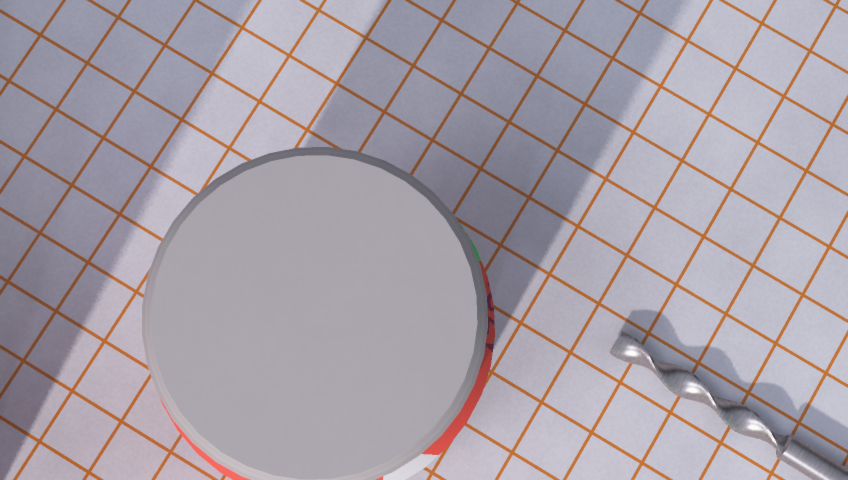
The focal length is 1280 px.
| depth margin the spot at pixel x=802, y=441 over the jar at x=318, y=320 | 0.095 m |
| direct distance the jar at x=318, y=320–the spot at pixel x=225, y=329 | 0.016 m |
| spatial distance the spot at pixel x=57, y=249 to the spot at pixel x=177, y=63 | 0.057 m |
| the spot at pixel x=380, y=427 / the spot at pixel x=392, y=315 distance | 0.019 m |
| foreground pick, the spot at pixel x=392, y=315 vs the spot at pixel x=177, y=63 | the spot at pixel x=392, y=315 |
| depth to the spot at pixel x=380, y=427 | 0.219 m |
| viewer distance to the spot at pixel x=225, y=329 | 0.221 m |
